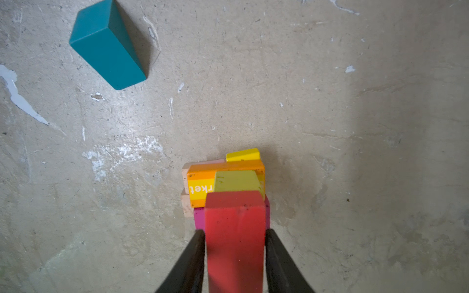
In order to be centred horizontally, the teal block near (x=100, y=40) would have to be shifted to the right.
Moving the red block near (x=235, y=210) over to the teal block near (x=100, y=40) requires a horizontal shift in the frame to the left.
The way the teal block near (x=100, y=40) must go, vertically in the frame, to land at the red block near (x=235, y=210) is down.
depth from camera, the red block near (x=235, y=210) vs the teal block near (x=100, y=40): closer
